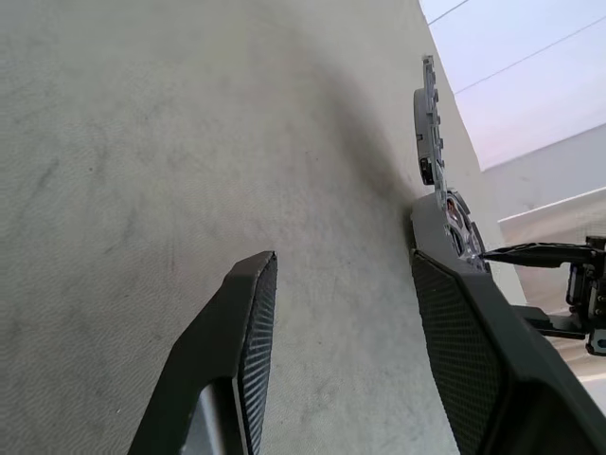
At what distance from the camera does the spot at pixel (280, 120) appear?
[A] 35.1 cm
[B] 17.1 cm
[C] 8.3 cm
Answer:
[B]
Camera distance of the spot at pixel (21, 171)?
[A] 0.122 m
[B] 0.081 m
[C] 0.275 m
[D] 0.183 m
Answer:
[B]
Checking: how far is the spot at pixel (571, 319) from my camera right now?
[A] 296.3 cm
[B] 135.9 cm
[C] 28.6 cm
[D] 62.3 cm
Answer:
[C]
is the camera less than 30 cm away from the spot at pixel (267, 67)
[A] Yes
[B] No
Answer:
[A]
